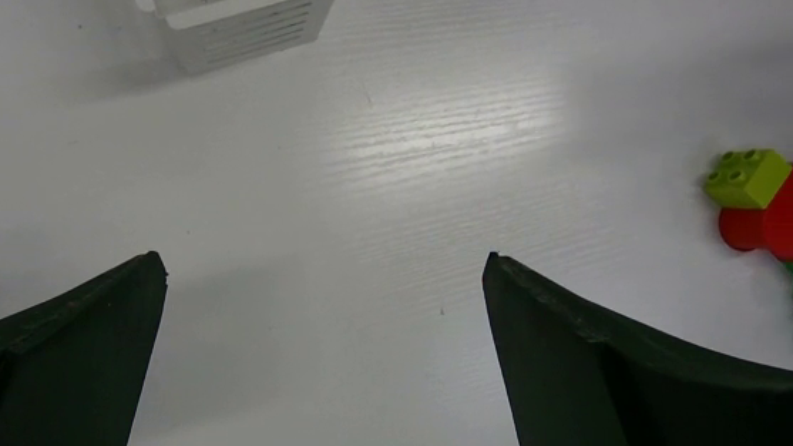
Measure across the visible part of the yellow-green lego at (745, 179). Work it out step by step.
True size ≈ 4.0 cm
Opposite edges: (727, 207), (766, 149)
Apparent size = √((766 - 727)² + (207 - 149)²) = 70 px
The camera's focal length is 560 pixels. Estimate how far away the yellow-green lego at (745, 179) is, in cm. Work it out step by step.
Distance = focal length × true size / apparent size = 560 × 4.0 / 70 = 32.0 cm
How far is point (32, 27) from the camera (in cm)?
28.7
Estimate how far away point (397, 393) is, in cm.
32.3
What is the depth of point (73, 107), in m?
0.291
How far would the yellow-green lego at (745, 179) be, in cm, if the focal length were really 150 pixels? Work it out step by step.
Distance = focal length × true size / apparent size = 150 × 4.0 / 70 = 8.6 cm
